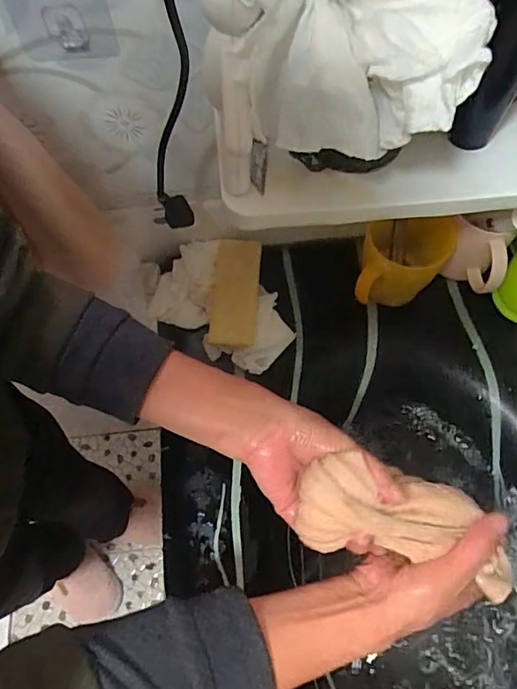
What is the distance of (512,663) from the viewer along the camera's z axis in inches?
18.56

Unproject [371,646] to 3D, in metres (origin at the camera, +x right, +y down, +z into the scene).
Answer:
(0.082, 0.219, 0.358)

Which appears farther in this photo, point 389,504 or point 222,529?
point 222,529

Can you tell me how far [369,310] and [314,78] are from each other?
1.073ft

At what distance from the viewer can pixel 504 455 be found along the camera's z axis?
1.746 ft

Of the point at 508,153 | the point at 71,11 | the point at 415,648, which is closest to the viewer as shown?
the point at 71,11

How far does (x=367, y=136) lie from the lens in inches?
11.62

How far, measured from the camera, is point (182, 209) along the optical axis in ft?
1.58

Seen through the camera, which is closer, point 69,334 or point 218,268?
point 69,334

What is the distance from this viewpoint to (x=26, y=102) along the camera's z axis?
0.39 m

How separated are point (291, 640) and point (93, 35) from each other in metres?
0.46

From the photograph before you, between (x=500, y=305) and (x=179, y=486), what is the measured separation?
1.326 feet

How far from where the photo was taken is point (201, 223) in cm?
54.9

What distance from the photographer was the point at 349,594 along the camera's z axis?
0.38 metres

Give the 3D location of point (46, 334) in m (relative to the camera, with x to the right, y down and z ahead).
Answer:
(-0.163, -0.008, 0.378)

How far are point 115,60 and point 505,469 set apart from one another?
536 mm

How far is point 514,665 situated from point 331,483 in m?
0.30

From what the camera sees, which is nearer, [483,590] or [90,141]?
[483,590]

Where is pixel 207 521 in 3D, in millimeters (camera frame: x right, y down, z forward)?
(-51, 176, 490)

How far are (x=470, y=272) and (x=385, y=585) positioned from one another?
344 millimetres

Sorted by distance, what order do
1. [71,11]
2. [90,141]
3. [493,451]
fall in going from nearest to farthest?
[71,11] < [90,141] < [493,451]

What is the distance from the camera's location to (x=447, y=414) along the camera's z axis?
0.56 meters

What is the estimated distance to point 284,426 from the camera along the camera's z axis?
40.2 centimetres
